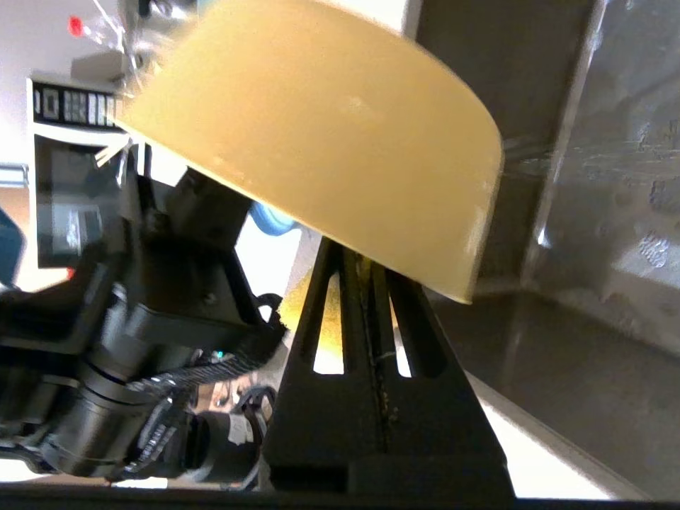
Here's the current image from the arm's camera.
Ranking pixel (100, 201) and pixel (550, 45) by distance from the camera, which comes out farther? pixel (100, 201)
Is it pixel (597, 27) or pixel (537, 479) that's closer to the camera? pixel (537, 479)
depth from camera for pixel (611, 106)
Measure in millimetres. 430
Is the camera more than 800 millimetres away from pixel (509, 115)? No
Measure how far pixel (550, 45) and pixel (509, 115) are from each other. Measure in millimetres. 72
